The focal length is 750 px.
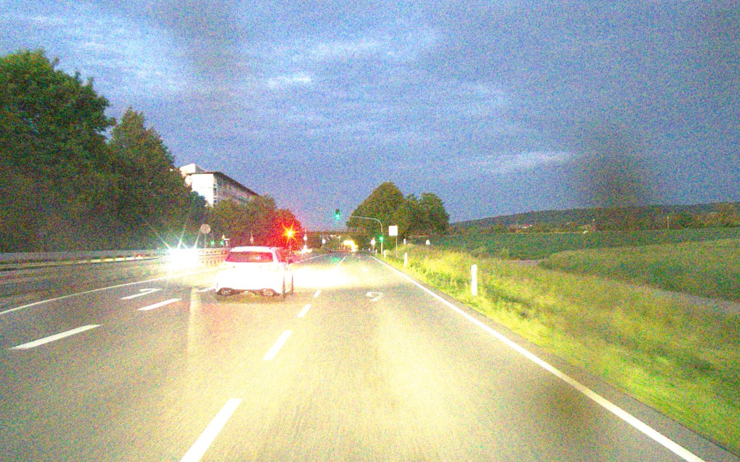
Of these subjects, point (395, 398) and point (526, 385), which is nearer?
point (395, 398)

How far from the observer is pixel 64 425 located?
20.6 feet

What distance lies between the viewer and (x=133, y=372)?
883 centimetres

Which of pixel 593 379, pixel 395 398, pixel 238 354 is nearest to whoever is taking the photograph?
pixel 395 398

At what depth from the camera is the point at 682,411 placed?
6946 millimetres

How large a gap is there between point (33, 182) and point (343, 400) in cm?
4139

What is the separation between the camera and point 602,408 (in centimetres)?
727

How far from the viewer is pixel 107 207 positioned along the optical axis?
5677 cm

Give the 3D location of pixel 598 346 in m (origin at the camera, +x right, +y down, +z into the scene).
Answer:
(3.67, 1.78, 12.02)

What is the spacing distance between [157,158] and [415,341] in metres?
65.1

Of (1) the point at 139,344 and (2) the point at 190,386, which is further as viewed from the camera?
(1) the point at 139,344

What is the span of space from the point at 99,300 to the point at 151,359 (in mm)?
10849

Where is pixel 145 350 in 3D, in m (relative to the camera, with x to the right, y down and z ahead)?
(-3.22, 1.63, 10.77)

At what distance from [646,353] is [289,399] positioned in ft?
21.9

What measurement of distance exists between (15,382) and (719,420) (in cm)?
713

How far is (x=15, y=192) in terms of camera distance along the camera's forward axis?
42.3 meters

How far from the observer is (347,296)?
22.2m

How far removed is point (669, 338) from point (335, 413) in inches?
323

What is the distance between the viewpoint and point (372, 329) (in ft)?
45.1

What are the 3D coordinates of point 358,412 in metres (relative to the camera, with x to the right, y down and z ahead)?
(-0.11, 1.60, 6.88)

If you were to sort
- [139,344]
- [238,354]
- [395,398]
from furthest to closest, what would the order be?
1. [139,344]
2. [238,354]
3. [395,398]

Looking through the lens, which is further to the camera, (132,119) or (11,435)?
(132,119)

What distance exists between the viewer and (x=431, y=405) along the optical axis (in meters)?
7.21
